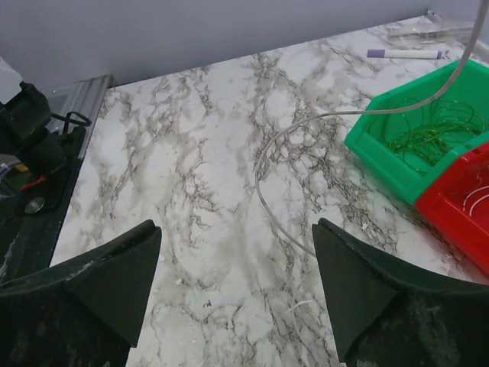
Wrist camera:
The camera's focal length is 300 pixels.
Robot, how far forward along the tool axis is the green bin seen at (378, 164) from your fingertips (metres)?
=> About 0.166 metres, forward only.
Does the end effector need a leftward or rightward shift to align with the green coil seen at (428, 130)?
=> Confirmed: right.
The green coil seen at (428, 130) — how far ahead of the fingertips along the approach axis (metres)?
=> 0.236 metres along the approach axis.
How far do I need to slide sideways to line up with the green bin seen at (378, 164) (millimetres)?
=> Looks like 163 millimetres to the right.
